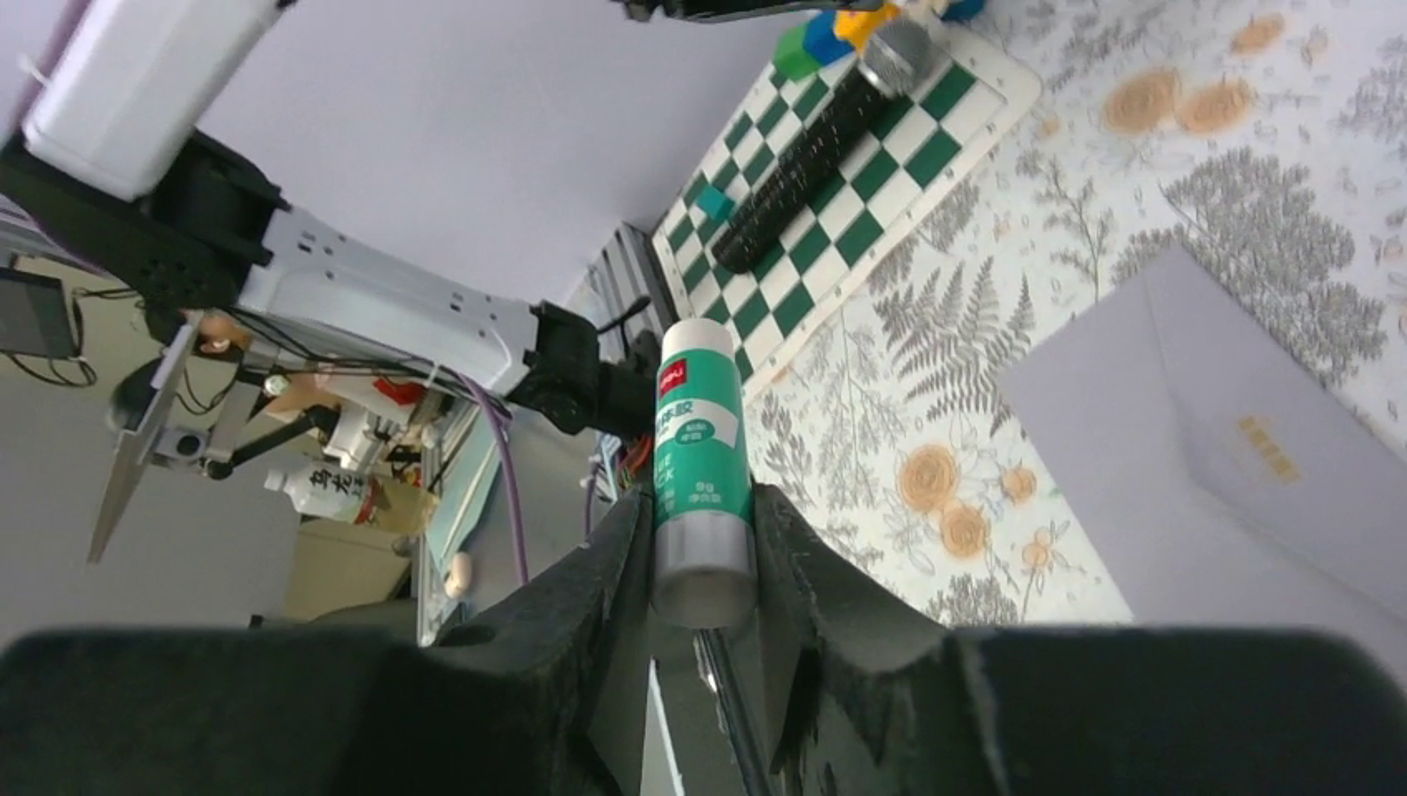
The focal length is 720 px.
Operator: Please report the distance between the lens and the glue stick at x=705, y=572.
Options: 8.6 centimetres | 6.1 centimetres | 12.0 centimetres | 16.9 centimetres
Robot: 12.0 centimetres
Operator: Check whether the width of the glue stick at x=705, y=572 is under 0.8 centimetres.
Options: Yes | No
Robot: No
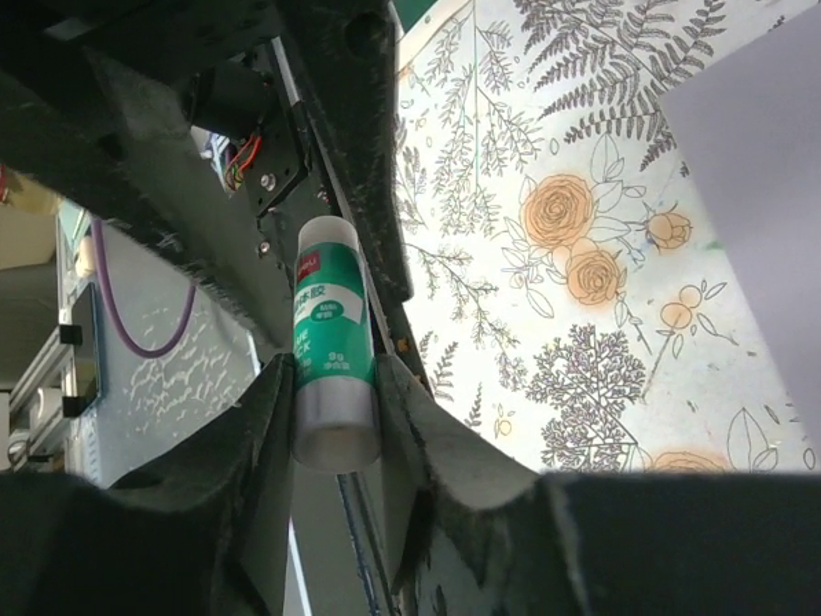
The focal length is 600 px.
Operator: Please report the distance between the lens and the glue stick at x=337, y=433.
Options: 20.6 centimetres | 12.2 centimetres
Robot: 12.2 centimetres
